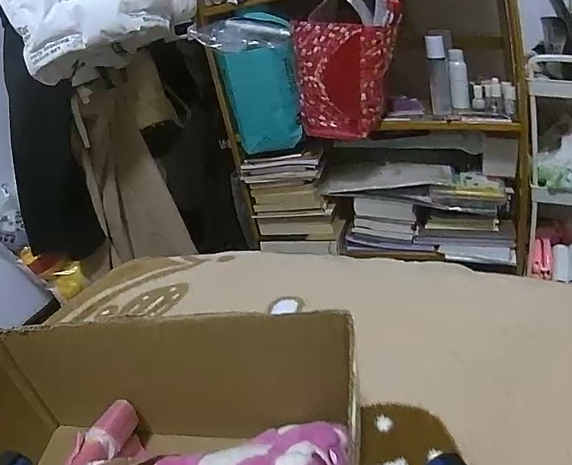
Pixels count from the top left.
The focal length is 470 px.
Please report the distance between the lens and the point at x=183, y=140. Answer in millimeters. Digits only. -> 1195
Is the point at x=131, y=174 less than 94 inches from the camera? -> yes
